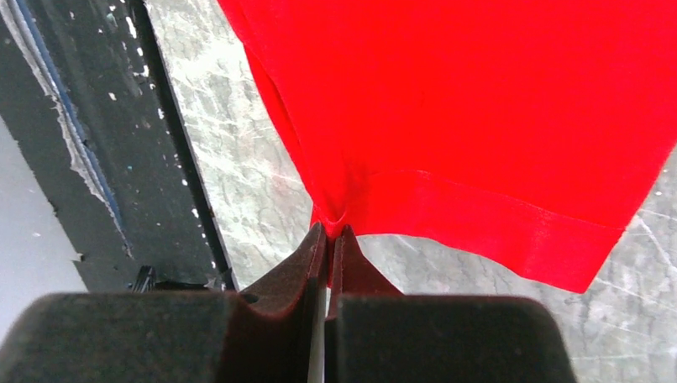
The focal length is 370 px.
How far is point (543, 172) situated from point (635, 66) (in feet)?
0.16

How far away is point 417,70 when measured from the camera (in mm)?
146

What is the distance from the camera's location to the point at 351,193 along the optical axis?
0.17 meters

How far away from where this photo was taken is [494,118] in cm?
14.6

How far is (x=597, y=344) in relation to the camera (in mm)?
190

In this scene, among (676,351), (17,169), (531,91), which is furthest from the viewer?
(17,169)

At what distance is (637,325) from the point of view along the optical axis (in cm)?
17.9

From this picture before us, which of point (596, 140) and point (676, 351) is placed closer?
point (596, 140)

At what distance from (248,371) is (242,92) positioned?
0.526ft

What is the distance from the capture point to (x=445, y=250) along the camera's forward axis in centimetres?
18.9

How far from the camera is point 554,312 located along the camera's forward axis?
0.19 m

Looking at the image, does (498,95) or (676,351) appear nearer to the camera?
(498,95)

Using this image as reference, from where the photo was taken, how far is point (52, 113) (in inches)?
8.34

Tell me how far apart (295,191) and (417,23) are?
10.2 cm

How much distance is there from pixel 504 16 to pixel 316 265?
0.362 ft

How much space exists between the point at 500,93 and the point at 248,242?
16.0cm

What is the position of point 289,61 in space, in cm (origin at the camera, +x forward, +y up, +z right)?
(14.7, 5.3, -2.0)

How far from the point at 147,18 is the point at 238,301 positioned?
18.9cm

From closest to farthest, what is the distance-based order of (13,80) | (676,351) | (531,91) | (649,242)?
1. (531,91)
2. (649,242)
3. (676,351)
4. (13,80)

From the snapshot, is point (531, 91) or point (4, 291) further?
point (4, 291)

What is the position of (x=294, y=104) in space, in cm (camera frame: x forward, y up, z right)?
(15.0, 3.6, -1.8)

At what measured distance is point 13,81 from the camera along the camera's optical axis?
209mm

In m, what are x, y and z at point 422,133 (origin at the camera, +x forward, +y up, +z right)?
(0.158, 0.025, 0.037)
